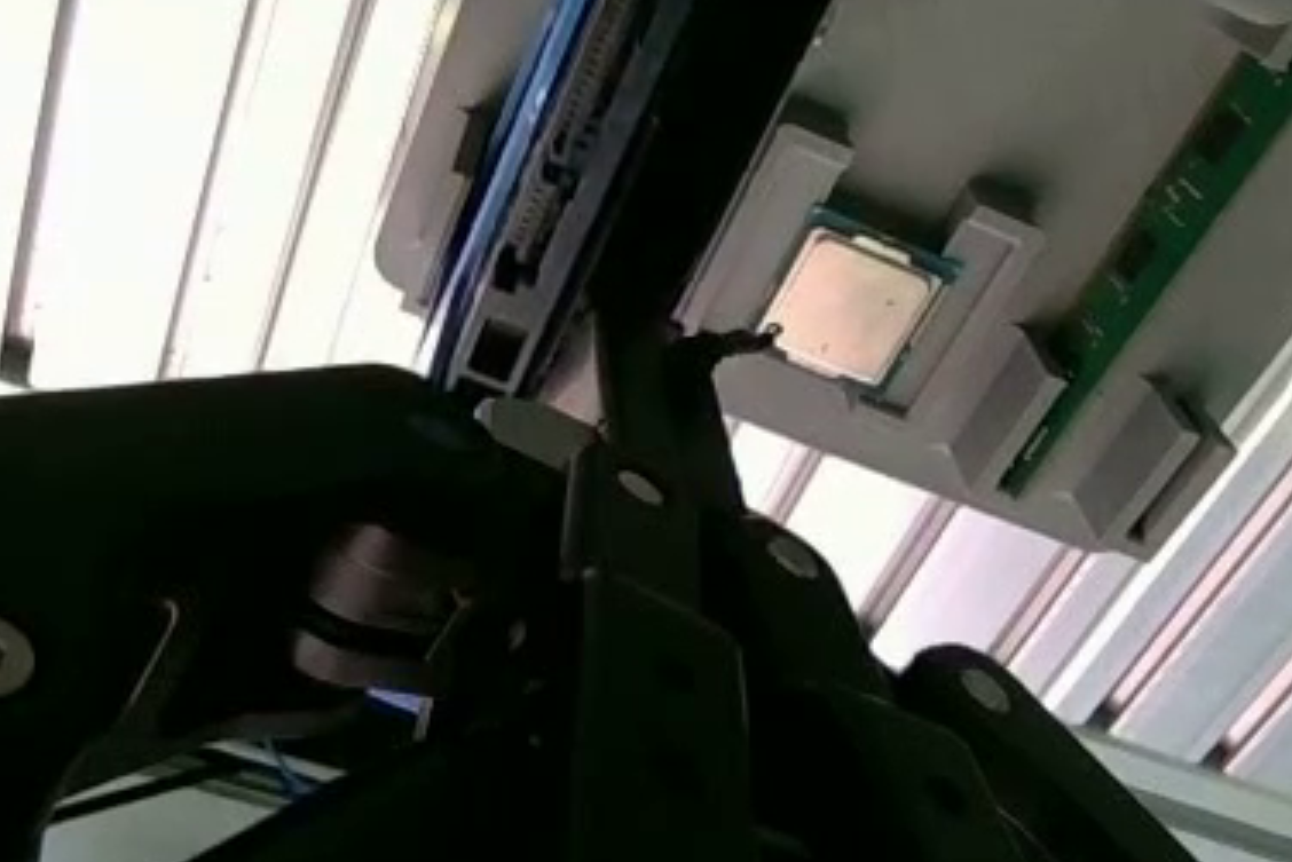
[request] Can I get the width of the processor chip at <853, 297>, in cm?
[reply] I'd put it at 3.2 centimeters.
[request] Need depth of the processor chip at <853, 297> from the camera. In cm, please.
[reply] The processor chip at <853, 297> sits about 30.3 centimeters away.
